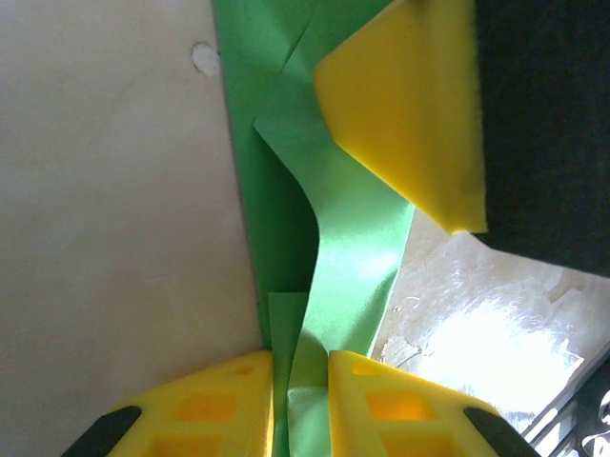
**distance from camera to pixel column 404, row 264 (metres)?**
approx. 0.110 metres

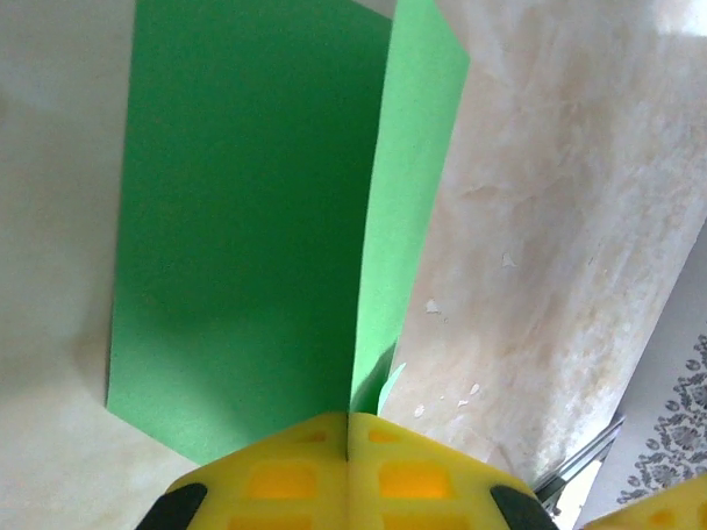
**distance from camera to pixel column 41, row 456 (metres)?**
approx. 0.093 metres

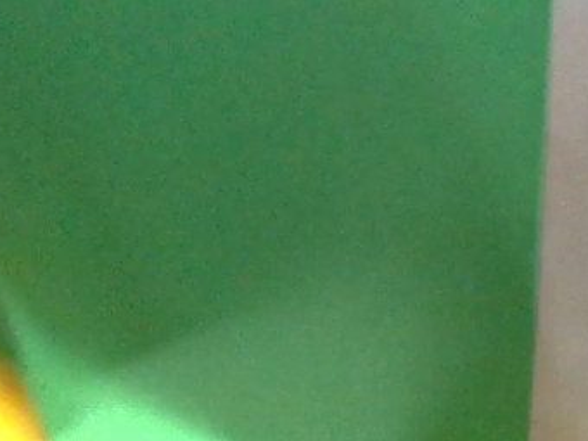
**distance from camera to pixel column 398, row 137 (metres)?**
approx. 0.072 metres

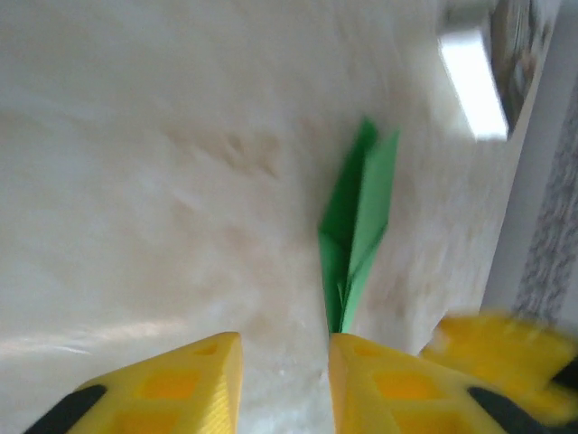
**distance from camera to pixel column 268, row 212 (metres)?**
approx. 0.227 metres

